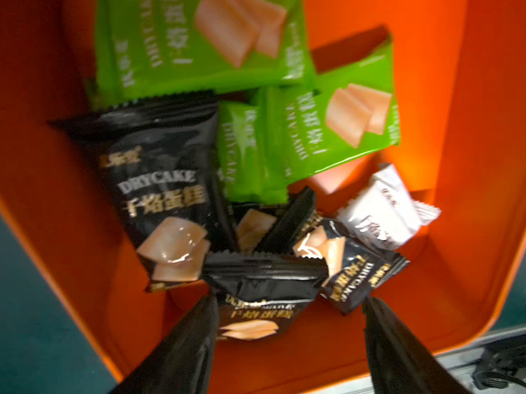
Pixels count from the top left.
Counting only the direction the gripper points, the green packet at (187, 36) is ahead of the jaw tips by 1.2 inches.
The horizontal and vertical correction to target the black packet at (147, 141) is 2.0 inches to the left and 2.4 inches up.
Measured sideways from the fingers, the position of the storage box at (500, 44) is 3.5 inches to the right.
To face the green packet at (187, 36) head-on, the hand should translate 1.4 inches to the left and 3.7 inches up.
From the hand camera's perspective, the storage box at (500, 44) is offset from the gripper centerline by 3.6 inches up.
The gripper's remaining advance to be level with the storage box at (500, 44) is 1.9 inches.
